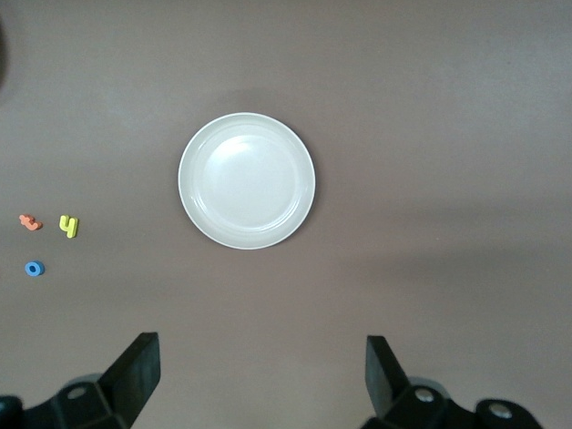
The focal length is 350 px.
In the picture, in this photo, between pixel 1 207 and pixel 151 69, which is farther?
pixel 1 207

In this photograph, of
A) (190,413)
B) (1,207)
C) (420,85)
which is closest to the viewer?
(420,85)

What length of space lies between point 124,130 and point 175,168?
94 mm

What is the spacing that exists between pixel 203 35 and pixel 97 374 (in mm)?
588

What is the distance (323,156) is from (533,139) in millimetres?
302

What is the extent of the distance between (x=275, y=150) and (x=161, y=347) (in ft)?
1.256

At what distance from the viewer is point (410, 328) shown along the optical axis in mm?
566

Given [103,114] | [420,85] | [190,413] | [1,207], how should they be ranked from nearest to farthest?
[420,85]
[103,114]
[1,207]
[190,413]

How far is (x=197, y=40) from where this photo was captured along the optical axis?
1.633 feet

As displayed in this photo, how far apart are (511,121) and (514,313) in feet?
0.979

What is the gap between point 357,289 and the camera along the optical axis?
0.557 metres

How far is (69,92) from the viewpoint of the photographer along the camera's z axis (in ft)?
1.712

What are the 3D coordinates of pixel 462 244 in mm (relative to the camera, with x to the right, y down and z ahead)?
(270, 46, 534)

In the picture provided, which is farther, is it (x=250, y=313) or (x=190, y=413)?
(x=190, y=413)

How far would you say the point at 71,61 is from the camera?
0.513 meters

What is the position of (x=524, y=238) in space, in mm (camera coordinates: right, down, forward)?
(362, 36, 527)

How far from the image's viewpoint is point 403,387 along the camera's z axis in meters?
0.112

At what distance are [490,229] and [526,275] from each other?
0.320 ft

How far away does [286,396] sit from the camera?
23.74 inches

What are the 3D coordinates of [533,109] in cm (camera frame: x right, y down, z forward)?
(35.0, -14.9, 49.1)

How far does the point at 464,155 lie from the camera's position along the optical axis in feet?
1.669

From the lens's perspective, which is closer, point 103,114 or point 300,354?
point 103,114

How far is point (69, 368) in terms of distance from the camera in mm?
616
